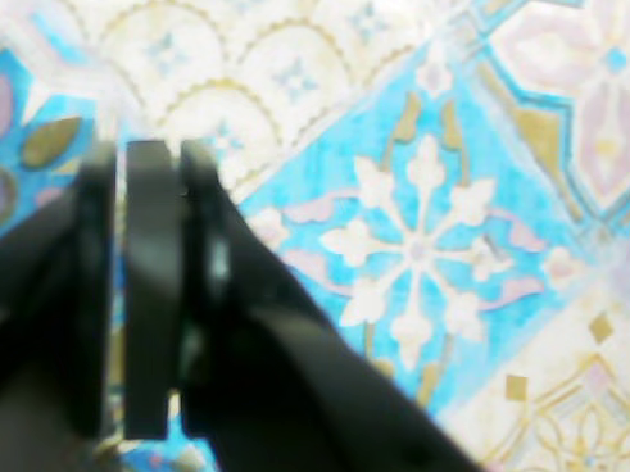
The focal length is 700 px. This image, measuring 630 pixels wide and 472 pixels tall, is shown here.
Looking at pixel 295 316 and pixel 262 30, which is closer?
pixel 295 316

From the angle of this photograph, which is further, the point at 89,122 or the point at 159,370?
the point at 89,122

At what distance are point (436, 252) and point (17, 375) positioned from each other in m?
0.152

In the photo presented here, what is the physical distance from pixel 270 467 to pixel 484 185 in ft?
0.501

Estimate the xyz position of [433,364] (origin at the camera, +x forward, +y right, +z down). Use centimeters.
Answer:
(21.2, 3.1, 3.7)

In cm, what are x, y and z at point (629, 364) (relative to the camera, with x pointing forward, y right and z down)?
(23.7, 9.0, 3.9)

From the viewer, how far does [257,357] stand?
0.273ft

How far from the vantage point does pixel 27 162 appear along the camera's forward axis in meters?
0.168

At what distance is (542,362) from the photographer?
0.741ft

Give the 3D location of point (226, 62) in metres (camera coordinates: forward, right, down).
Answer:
(0.190, -0.025, -0.047)

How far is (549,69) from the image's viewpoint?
229 mm

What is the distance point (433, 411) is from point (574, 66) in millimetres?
111

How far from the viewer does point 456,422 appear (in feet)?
0.703

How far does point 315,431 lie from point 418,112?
154mm

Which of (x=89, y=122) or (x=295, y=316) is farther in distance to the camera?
(x=89, y=122)

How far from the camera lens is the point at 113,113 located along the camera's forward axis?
17.7 cm

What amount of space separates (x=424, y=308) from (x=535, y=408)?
46mm

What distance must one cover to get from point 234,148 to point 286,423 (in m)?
0.122

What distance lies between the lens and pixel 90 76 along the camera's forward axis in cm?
17.5

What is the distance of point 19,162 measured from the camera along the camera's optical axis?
168 millimetres

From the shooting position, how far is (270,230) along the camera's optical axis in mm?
194
